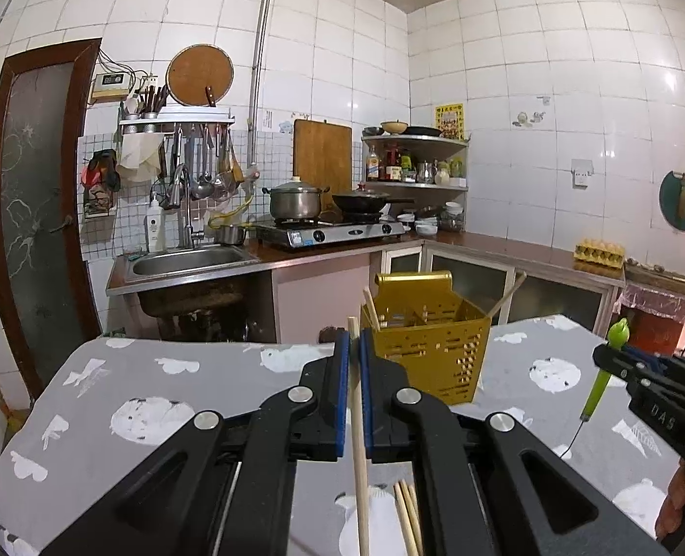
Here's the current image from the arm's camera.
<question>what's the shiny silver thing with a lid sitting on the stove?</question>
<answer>a cooking pot</answer>
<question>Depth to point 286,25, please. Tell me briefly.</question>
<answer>Roughly 134.9 cm from the viewpoint.</answer>
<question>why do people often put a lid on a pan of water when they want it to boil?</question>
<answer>it traps the heat so the water boils faster.</answer>
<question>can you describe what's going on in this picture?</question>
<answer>a black gripper is holding a thin wooden stick over a table with a grey and white patterned cloth, and a yellow holder with holes in it sits on the table. behind that is a white-tiled kitchen with a sink, a gas stove with pots on it and some corner shelves. on the right, another black tool is holding something bright green.</answer>
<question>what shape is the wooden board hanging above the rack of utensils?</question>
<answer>round</answer>
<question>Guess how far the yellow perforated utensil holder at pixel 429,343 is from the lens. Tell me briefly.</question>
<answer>Around 32.8 cm.</answer>
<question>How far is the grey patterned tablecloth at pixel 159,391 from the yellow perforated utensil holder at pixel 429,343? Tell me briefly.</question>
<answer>Estimated: 37.2 cm.</answer>
